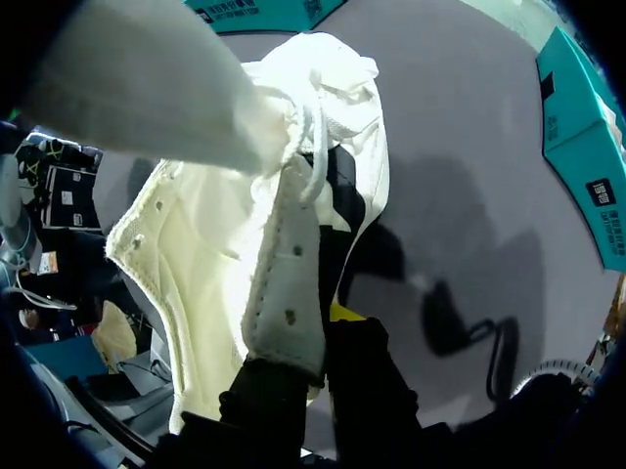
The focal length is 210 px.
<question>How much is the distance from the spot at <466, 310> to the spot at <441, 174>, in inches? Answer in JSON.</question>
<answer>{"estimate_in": 5.9}</answer>
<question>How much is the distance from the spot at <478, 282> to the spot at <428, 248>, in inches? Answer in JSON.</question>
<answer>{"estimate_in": 3.0}</answer>
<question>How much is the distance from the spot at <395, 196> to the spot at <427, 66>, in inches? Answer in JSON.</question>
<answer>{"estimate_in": 7.6}</answer>
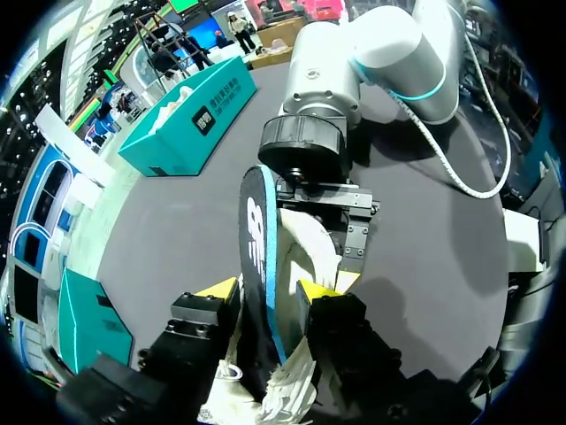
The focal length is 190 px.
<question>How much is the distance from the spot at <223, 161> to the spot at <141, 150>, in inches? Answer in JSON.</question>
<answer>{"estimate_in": 8.5}</answer>
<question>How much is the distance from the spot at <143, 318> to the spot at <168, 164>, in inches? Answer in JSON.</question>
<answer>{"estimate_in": 13.5}</answer>
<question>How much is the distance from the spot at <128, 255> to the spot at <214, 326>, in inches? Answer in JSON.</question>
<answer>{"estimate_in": 17.7}</answer>
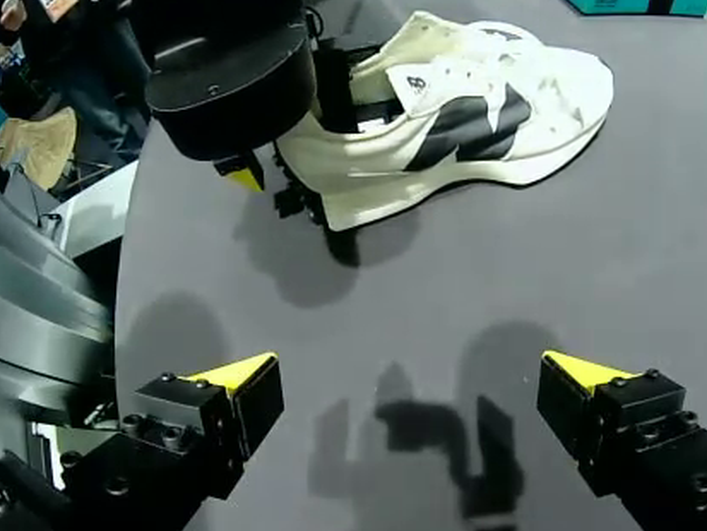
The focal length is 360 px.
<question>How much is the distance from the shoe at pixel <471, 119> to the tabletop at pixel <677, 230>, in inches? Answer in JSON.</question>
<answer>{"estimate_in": 7.9}</answer>
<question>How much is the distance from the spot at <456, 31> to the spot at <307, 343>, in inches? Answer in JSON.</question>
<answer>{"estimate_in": 9.9}</answer>
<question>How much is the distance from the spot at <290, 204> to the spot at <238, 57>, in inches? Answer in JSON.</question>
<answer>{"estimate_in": 8.0}</answer>
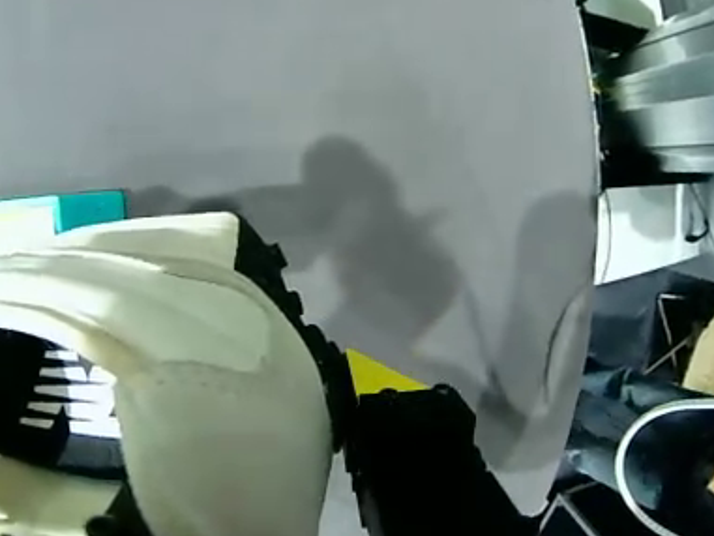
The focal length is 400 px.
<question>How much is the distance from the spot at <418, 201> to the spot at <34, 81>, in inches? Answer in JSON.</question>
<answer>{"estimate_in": 20.1}</answer>
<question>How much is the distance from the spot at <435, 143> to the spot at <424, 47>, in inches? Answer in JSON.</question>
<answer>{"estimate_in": 4.6}</answer>
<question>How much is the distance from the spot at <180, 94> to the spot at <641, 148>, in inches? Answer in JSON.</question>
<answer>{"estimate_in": 36.4}</answer>
